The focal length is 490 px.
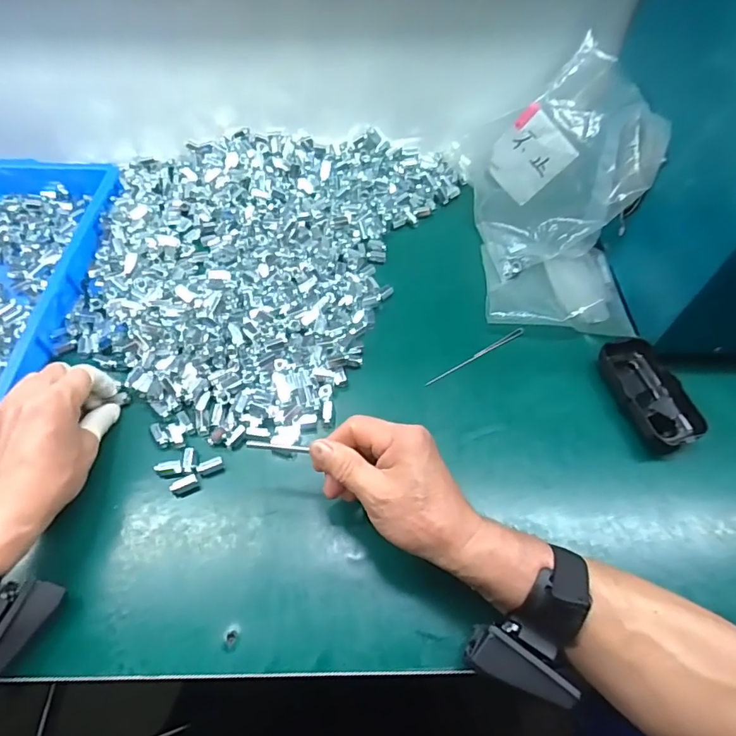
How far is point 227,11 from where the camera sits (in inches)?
21.90

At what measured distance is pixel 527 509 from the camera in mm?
410

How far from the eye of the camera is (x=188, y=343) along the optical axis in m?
0.458

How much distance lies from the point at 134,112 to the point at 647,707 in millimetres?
768

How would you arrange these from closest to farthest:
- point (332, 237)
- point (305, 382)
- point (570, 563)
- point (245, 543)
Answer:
1. point (570, 563)
2. point (245, 543)
3. point (305, 382)
4. point (332, 237)

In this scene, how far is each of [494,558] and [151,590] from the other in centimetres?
25.4

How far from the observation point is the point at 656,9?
0.484 m

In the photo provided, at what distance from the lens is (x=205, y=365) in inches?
17.79

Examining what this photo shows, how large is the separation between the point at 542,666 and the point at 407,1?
632 mm

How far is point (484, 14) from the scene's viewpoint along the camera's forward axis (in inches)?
21.24

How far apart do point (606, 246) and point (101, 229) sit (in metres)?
0.574

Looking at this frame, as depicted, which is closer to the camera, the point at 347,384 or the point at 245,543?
the point at 245,543

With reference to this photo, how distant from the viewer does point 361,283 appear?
530 millimetres

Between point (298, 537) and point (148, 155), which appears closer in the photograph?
point (298, 537)

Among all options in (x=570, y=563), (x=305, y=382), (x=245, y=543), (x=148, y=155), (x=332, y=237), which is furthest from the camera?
(x=148, y=155)

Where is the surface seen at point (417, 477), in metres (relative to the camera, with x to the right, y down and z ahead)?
(0.033, 0.075, 0.335)

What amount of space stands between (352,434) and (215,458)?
0.136m

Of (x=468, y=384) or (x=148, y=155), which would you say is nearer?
(x=468, y=384)

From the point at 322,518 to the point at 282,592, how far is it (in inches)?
2.44

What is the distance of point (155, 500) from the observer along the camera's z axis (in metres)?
0.406

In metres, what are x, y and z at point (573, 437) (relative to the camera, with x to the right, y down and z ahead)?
(0.184, 0.063, 0.440)

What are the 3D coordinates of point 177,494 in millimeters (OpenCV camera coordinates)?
(-158, 105, 408)

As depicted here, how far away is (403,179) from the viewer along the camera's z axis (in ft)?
2.030
